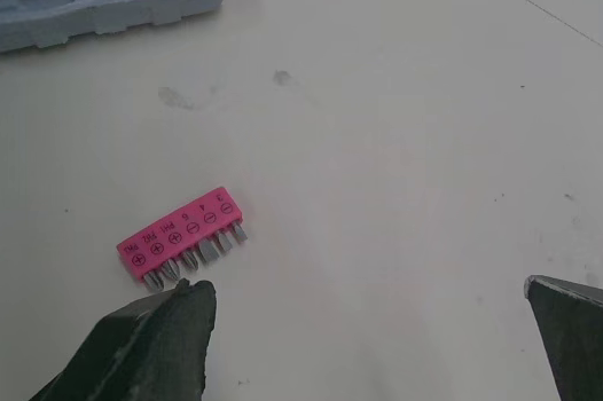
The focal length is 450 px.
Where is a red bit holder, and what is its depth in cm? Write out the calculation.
Position in the image: (200, 226)
Opposite edges: (131, 271), (240, 210)
Size in pixels = sqrt((240 - 131)^2 + (271 - 210)^2) = 125 px
Physical size ≈ 4.4 cm
Distance = focal length * physical size / size in pixels = 450 * 4.4 / 125 = 15.8 cm
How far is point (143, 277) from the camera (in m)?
0.159
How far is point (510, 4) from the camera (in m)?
0.263
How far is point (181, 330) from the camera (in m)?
0.079
